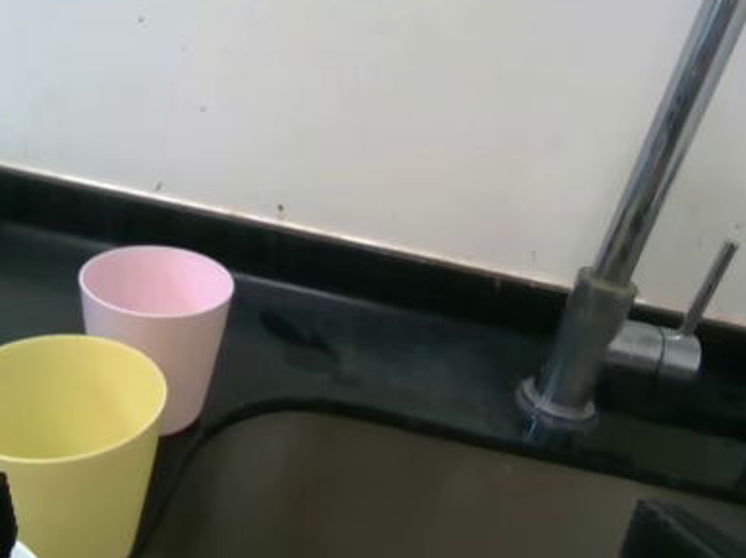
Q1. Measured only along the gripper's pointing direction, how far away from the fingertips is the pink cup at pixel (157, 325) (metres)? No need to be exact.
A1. 0.18 m or so.

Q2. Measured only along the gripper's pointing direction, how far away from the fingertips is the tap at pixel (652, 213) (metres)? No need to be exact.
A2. 0.27 m or so.

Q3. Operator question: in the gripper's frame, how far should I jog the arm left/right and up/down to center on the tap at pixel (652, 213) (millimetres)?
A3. Aligning the claw with the tap at pixel (652, 213) in the gripper's own frame takes 182 mm to the right and 50 mm down.

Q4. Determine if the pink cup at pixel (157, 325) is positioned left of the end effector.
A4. yes

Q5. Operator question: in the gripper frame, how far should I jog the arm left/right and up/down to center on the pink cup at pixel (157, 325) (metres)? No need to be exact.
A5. Shift 0.08 m to the left and 0.08 m down.

